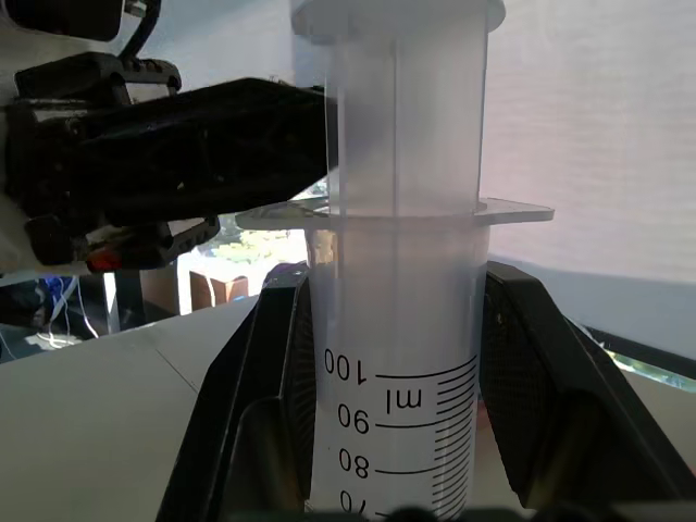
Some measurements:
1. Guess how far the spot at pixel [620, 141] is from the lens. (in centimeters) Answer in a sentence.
That's 60.2 cm.
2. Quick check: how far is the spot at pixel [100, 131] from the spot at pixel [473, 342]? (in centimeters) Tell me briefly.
Looks like 9.5 cm.
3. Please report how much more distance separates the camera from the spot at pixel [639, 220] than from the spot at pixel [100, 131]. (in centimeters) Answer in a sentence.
It's 50.7 cm deeper.
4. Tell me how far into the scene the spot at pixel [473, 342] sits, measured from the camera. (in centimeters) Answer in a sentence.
I'd estimate 8.1 cm.
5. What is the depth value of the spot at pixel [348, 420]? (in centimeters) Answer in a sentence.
The spot at pixel [348, 420] sits about 8.4 cm away.
